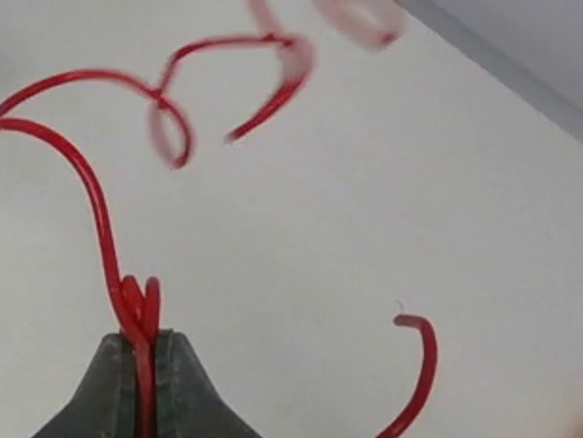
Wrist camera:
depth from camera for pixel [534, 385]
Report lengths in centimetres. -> 50.1cm from the camera.
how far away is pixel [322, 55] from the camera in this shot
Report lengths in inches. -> 23.3in, roughly.
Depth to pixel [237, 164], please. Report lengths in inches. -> 21.9in, roughly.
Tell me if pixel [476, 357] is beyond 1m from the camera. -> no
